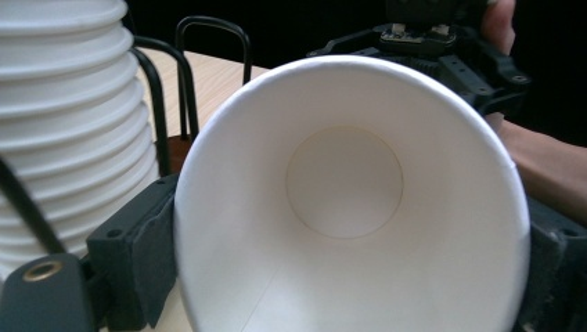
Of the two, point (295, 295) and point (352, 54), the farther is point (352, 54).
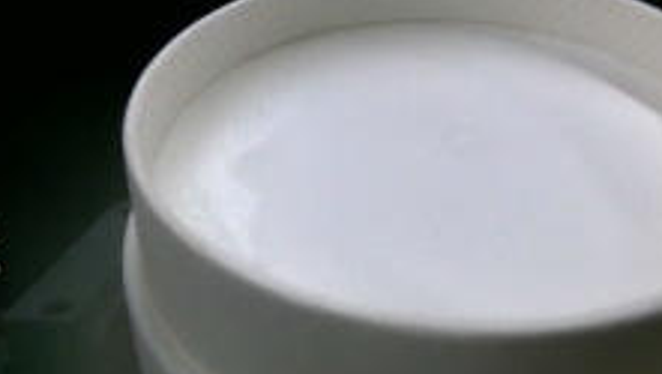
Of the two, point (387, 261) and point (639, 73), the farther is point (639, 73).
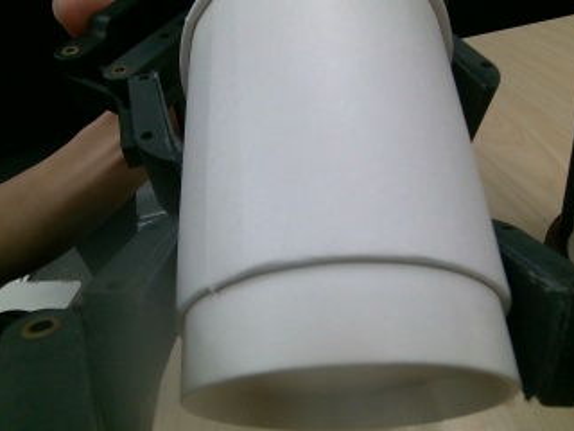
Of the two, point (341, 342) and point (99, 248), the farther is point (99, 248).
